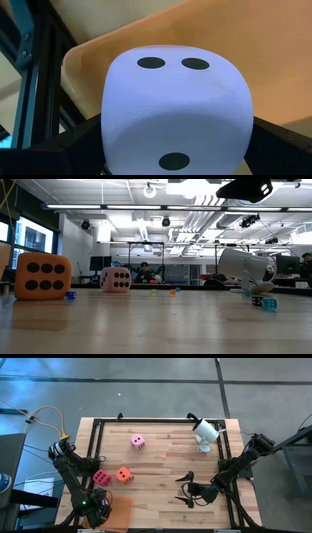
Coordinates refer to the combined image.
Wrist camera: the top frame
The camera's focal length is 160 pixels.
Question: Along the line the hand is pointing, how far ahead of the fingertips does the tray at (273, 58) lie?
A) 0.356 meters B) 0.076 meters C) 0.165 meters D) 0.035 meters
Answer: B)

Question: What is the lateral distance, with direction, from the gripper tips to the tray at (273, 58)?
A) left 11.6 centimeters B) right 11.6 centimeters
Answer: B)

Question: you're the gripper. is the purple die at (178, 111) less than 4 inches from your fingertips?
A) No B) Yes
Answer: B)

